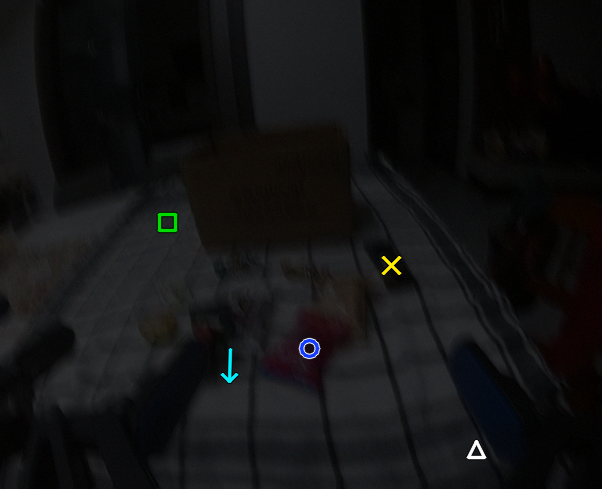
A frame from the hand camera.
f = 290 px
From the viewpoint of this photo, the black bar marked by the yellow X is 13.9 inches away.
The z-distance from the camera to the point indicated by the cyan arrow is 9.7 inches.
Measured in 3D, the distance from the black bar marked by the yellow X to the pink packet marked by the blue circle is 6.4 inches.
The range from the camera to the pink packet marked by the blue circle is 9.7 inches.
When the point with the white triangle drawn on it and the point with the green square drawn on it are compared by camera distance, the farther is the point with the green square drawn on it.
